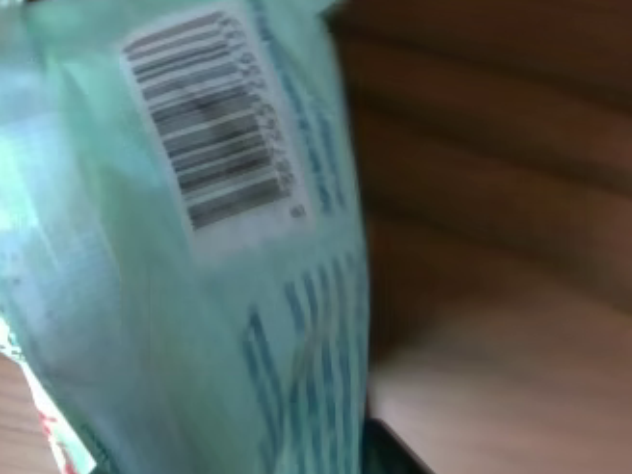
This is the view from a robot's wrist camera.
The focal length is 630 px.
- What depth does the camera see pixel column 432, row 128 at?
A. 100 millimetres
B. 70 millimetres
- A.
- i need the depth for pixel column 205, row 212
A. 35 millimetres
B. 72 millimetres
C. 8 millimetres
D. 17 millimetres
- B.
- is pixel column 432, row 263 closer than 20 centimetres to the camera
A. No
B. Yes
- B.
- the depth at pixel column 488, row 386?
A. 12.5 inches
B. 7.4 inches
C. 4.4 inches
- C.
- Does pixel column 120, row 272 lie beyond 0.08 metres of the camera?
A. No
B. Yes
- A.
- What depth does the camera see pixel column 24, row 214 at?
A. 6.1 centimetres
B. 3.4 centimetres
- A.
